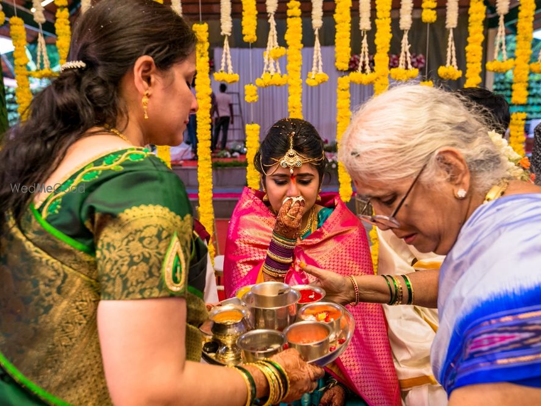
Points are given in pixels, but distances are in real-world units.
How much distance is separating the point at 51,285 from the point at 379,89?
3.21m

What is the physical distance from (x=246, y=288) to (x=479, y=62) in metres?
2.84

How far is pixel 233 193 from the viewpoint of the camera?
820 cm

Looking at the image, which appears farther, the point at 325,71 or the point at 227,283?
the point at 325,71

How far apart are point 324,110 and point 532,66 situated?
10673 millimetres

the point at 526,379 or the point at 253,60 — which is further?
the point at 253,60

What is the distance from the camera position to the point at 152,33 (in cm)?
113

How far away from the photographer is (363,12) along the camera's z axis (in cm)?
351

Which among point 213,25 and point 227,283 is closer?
point 227,283

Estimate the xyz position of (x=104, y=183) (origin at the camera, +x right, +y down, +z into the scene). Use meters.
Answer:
(-0.35, -0.04, 0.95)

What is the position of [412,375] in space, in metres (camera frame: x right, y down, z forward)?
(0.68, 0.83, 2.21)

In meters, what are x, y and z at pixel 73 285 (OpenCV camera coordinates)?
(-0.42, 0.18, 0.98)

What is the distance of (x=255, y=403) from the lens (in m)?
1.15

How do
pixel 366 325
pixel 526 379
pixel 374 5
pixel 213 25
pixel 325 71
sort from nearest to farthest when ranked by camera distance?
pixel 526 379
pixel 366 325
pixel 374 5
pixel 213 25
pixel 325 71

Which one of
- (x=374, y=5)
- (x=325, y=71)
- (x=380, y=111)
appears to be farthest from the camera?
(x=325, y=71)

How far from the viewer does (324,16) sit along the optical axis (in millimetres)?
9613

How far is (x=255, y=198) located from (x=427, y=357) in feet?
4.17

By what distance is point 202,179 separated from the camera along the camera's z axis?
13.1 ft

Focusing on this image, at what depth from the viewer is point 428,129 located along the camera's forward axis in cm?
113

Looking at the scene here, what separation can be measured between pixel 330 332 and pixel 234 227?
1319 millimetres

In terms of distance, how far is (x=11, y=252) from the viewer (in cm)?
102

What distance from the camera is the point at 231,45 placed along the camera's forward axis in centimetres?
1060

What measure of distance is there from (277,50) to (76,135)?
257cm
